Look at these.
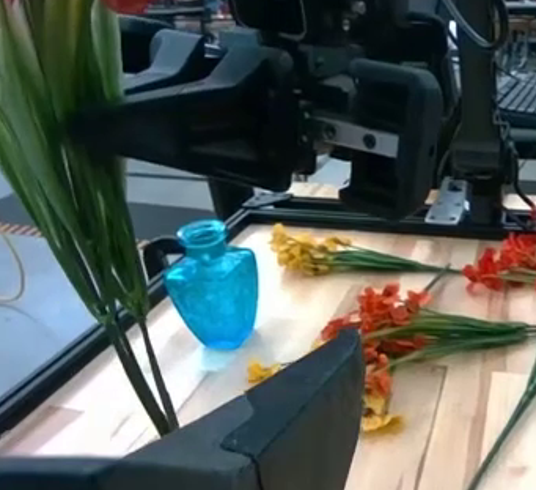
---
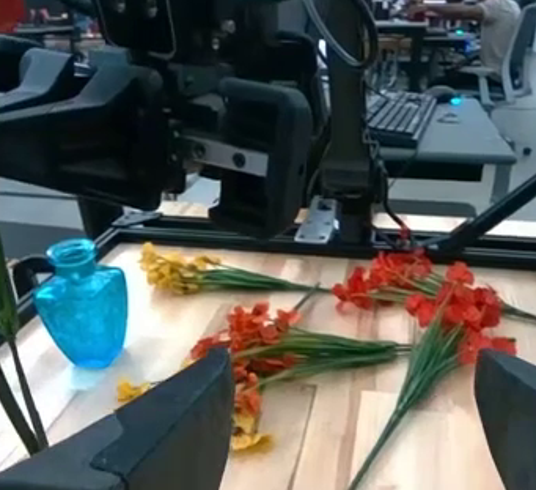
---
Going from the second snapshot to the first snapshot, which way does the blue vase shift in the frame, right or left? right
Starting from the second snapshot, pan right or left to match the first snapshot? left
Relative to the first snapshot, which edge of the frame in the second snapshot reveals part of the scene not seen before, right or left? right
